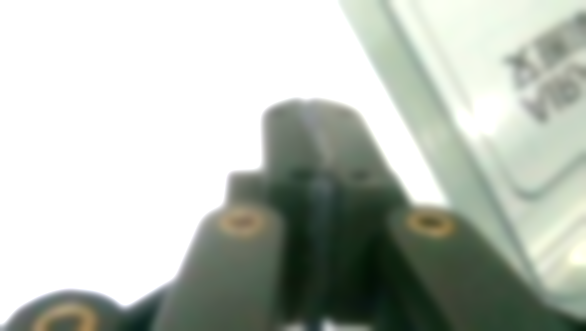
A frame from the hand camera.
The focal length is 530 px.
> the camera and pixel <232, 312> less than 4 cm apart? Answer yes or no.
no
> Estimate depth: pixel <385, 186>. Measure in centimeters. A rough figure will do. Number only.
9
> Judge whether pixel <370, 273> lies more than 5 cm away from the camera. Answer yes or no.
yes
